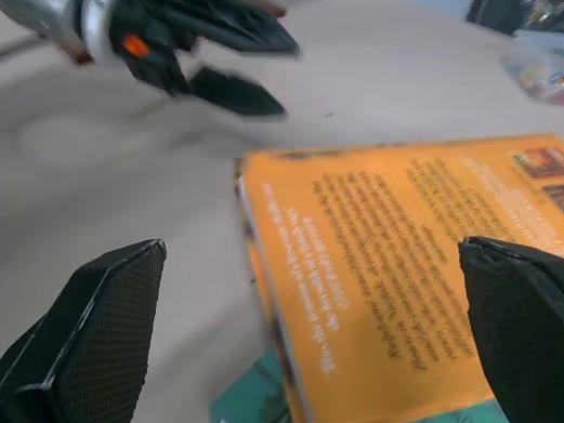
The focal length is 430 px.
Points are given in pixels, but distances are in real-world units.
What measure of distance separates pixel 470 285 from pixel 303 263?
0.407 ft

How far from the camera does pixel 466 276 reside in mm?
100

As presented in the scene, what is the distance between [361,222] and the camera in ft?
0.782

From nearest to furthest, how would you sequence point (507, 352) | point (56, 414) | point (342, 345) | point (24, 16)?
point (56, 414), point (507, 352), point (342, 345), point (24, 16)

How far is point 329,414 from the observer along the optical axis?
0.167 metres

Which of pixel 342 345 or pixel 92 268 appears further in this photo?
pixel 342 345

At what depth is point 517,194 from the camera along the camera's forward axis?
0.874 feet

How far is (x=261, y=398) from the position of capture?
189 millimetres

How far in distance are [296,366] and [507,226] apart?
15.2 cm

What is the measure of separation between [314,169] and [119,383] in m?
0.201

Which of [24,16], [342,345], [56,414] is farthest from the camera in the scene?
[24,16]

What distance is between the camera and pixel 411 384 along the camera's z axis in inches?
7.02

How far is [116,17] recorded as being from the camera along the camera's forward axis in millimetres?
245

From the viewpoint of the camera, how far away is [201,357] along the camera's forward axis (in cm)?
22.3

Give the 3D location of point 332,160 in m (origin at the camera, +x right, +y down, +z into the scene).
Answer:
(0.031, -0.032, 0.267)

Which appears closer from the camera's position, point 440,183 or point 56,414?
point 56,414

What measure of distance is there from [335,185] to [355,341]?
0.319 feet

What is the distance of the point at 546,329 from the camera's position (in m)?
0.069

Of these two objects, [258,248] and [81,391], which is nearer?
[81,391]

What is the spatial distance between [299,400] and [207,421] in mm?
57

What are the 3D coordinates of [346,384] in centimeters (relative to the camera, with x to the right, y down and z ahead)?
(2.7, 7.1, 17.6)

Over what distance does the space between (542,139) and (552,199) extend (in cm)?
6.4

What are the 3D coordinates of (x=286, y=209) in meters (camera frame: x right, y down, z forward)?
(0.002, -0.001, 0.239)
